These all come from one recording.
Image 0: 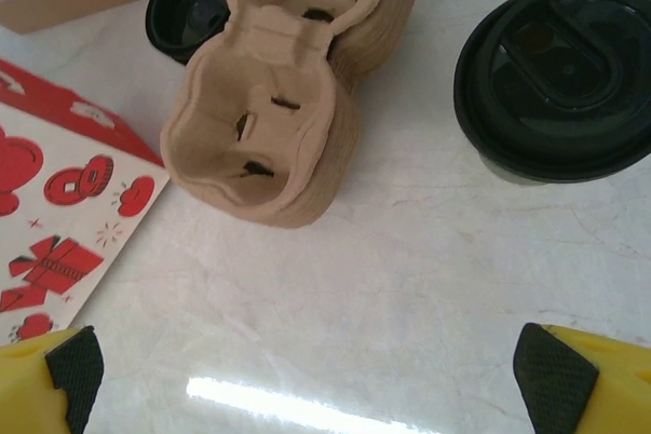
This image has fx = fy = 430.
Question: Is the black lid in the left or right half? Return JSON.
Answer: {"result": "right"}

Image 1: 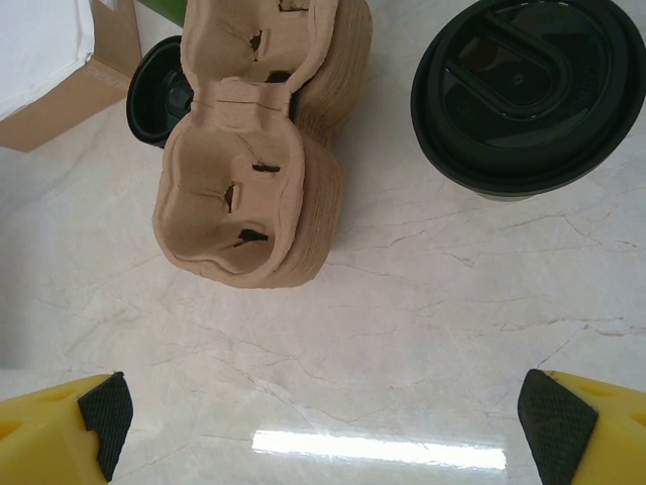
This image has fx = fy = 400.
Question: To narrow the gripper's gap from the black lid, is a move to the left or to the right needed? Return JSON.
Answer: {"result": "left"}

